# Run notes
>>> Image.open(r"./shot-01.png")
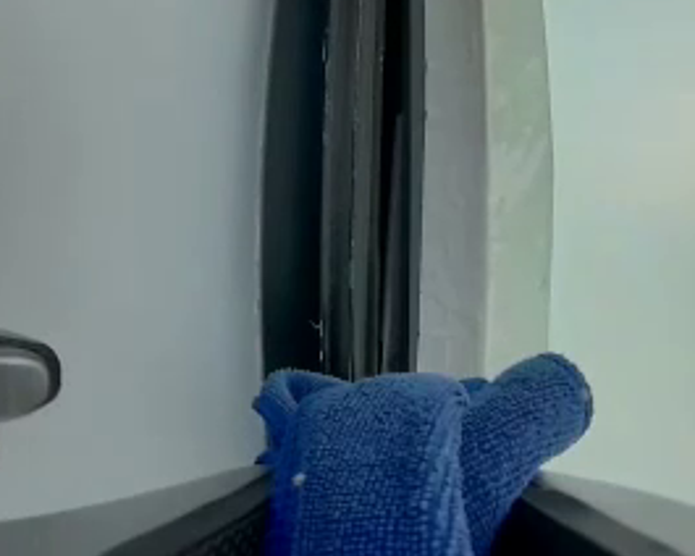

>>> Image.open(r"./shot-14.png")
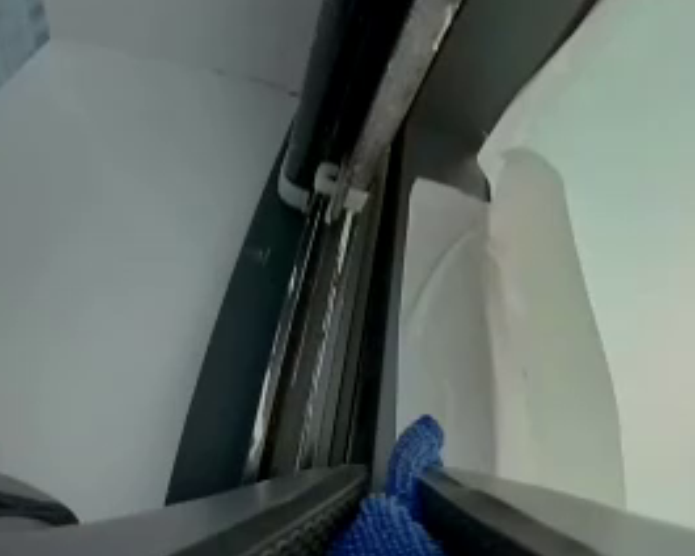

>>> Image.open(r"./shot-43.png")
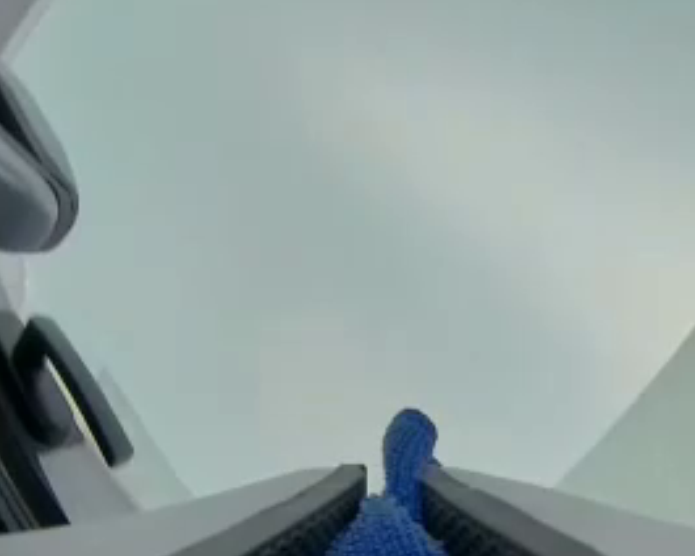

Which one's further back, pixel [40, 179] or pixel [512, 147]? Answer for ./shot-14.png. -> pixel [40, 179]
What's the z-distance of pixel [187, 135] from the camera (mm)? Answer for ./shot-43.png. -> 273
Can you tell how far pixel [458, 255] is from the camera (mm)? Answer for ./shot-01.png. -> 229
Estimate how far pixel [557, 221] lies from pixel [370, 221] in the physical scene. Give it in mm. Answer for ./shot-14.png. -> 83
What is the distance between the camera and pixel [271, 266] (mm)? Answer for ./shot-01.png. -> 258
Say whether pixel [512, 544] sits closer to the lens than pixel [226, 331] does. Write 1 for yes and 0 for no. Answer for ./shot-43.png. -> 1
